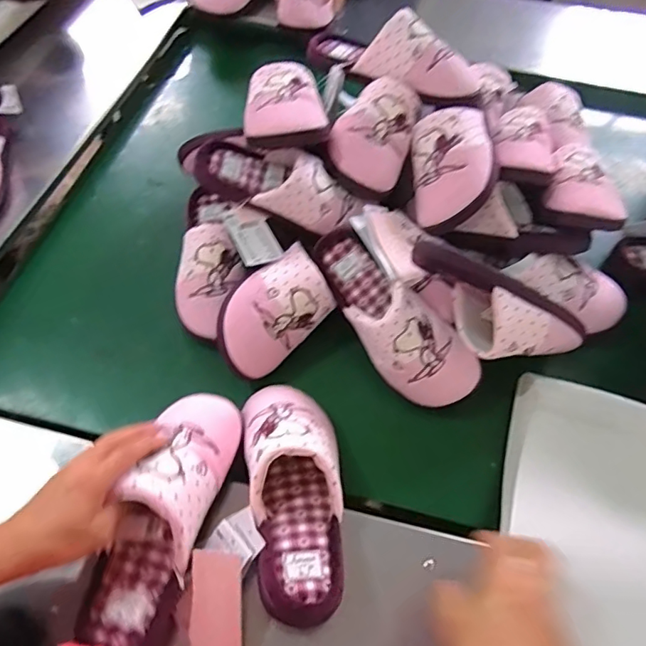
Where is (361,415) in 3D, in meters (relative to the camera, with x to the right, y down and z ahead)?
(0.045, 0.110, 0.607)

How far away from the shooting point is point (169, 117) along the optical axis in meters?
0.883

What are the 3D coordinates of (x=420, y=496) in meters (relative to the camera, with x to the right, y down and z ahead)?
(0.105, 0.187, 0.554)

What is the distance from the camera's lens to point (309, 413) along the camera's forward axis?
542 mm

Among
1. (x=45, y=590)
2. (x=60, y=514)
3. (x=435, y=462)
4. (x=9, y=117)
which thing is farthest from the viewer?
(x=9, y=117)

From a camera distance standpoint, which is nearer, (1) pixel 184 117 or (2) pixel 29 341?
(2) pixel 29 341

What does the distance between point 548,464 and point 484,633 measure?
0.840 ft

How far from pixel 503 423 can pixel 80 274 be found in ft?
1.959

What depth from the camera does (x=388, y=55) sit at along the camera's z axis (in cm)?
62.8

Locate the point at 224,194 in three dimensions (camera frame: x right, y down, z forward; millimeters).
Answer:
(-124, -162, 649)

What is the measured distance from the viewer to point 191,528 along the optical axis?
46.0cm

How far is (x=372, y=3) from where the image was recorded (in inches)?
38.69

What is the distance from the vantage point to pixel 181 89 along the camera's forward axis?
0.932m

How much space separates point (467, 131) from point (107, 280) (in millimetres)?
516

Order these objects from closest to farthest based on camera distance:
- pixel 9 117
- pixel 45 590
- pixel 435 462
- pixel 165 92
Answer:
pixel 45 590, pixel 435 462, pixel 9 117, pixel 165 92

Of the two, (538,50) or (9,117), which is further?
(538,50)

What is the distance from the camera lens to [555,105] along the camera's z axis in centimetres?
74.0

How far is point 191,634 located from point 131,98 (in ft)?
2.697

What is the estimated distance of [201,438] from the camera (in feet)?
1.639

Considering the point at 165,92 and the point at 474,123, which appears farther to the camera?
the point at 165,92

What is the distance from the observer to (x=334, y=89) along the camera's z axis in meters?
0.673

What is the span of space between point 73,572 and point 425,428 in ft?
1.269

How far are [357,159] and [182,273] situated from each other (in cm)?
26.1
